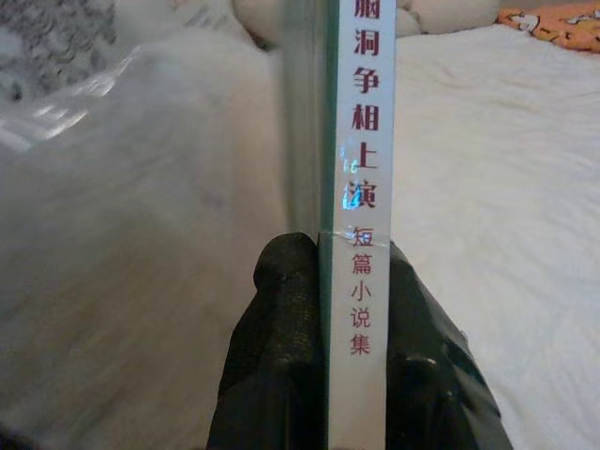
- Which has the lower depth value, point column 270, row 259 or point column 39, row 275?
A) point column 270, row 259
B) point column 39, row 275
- A) point column 270, row 259
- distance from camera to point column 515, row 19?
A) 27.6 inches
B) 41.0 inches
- B) 41.0 inches
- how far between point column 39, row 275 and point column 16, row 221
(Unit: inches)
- 0.7 inches
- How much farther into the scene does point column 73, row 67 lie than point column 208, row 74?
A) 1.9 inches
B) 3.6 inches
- B) 3.6 inches
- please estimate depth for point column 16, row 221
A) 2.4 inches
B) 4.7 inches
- B) 4.7 inches
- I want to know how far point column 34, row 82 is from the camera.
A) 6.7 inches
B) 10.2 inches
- B) 10.2 inches
